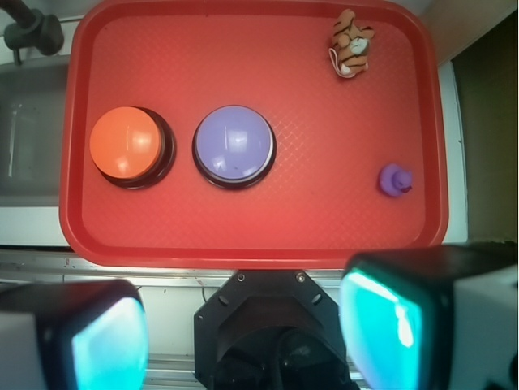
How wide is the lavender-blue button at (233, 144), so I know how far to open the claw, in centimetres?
About 8.0 centimetres
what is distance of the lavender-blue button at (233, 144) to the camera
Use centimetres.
About 25.9 centimetres
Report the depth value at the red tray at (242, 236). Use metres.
About 0.285 metres
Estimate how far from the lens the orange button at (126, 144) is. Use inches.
About 9.9 inches
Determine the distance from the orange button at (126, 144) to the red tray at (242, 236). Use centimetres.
About 14.7 centimetres
